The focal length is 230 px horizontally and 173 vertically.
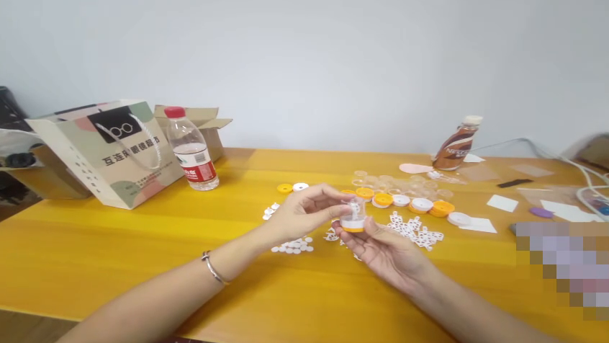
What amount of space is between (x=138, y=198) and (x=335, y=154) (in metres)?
0.512

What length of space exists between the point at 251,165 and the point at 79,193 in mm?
390

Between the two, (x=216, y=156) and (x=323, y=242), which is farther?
(x=216, y=156)

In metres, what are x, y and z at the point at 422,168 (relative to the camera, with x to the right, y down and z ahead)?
(0.292, -0.008, 0.587)

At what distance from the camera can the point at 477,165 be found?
2.053 feet

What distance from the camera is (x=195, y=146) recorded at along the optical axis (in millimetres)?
446

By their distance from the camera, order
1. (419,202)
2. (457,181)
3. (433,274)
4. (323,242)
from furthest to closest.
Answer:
1. (457,181)
2. (419,202)
3. (323,242)
4. (433,274)

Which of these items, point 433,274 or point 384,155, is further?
point 384,155

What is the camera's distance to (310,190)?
0.860 feet

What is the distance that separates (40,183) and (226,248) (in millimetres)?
509

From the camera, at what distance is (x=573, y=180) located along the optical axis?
56.0cm

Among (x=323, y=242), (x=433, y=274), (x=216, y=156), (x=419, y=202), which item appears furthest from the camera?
(x=216, y=156)

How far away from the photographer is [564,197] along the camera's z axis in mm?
494

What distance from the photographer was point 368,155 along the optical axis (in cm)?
67.6

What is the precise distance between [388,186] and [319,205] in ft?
0.804

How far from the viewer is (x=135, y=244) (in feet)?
1.103

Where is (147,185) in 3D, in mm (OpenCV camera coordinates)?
(-331, 40, 457)

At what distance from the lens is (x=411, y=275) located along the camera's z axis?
23.5 cm

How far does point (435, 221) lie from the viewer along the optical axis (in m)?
0.409

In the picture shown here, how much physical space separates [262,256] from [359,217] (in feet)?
0.572

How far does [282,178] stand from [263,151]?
20.2cm

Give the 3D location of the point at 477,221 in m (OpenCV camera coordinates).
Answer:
(0.300, 0.117, 0.408)

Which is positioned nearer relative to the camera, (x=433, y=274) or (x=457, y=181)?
(x=433, y=274)
